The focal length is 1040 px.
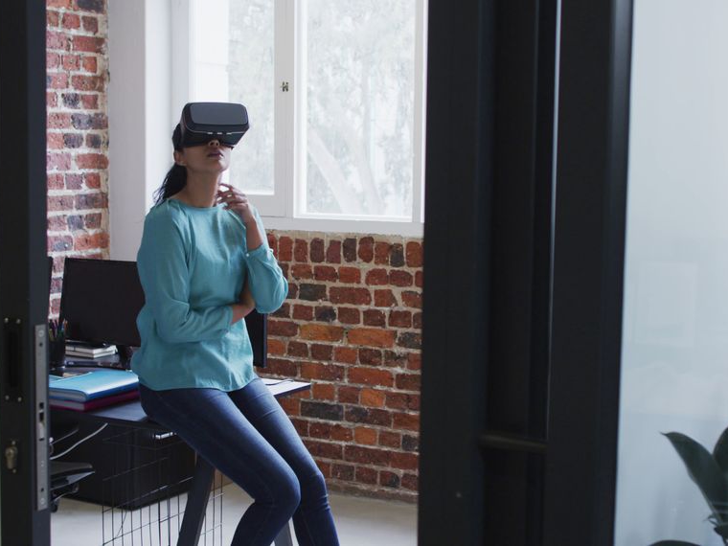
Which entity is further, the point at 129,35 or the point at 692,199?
the point at 129,35

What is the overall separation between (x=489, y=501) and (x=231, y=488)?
3.35 meters

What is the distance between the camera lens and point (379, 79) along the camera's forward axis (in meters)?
4.17

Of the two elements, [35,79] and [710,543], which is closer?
[710,543]

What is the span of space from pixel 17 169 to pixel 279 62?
268 centimetres

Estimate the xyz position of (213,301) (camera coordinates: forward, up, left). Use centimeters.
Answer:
(283, -8, 41)

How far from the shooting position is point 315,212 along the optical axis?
434 cm

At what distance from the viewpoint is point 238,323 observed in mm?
2896

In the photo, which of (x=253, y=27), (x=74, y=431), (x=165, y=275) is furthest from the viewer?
(x=253, y=27)

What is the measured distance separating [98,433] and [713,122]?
3.43m

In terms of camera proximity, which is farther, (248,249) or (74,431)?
(74,431)

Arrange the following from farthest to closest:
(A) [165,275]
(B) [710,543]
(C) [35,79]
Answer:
(A) [165,275] → (C) [35,79] → (B) [710,543]

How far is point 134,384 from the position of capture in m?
3.19

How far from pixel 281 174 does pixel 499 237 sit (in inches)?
126

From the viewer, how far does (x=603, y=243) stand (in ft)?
3.48

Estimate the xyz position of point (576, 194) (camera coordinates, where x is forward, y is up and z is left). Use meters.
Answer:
(1.08, 0.08, -0.22)

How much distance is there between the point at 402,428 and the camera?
414cm

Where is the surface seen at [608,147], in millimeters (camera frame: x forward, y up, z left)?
(1059, 128, -251)

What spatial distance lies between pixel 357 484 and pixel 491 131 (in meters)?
3.27

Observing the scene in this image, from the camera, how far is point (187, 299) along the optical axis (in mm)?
2774

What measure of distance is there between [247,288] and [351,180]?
56.2 inches

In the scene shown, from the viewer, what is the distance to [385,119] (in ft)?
13.7

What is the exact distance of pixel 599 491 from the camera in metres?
1.08
